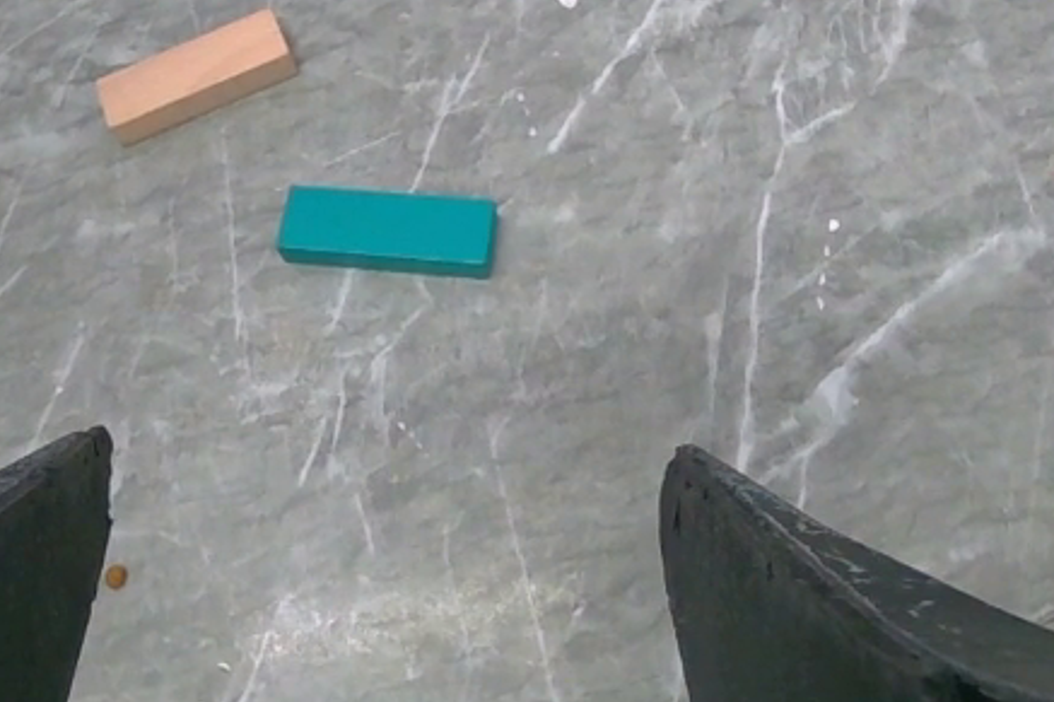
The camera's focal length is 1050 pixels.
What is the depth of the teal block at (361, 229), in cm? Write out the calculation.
Physical size ~ 7.7 cm
Edges: (281, 223), (493, 239)
Apparent size = sqrt((493 - 281)**2 + (239 - 223)**2) = 213 px
Distance from the camera = focal length * physical size / apparent size = 1050 * 7.7 / 213 = 38.0 cm
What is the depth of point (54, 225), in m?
0.41
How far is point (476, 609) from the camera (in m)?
0.33
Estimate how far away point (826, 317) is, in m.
0.35
